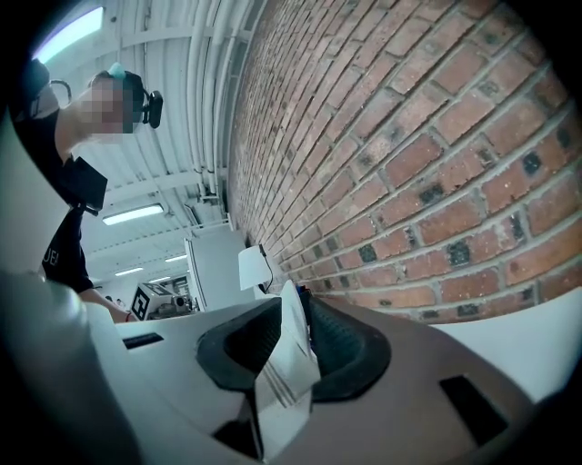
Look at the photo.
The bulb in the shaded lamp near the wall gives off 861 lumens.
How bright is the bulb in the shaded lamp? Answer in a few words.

861 lumens

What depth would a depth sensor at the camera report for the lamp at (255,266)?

590 millimetres

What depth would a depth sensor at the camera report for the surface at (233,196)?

1829 millimetres

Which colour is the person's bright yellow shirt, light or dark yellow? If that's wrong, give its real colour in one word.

Black

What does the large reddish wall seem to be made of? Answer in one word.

Brick

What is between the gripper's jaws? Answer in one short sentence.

A thin, whitish, folded-looking item with a few dark lines is between the jaws.

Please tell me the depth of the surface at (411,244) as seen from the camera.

211 millimetres

